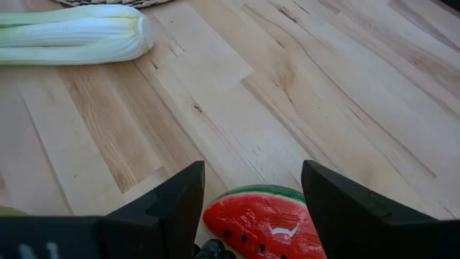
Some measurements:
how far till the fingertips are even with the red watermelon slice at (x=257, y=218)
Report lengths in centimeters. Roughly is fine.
approx. 4cm

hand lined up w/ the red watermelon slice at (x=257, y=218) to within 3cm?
no

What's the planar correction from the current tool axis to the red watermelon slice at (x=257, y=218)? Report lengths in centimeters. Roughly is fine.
right 1cm; down 6cm

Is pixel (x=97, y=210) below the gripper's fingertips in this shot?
yes

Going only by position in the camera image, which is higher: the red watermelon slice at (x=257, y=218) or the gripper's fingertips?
the gripper's fingertips

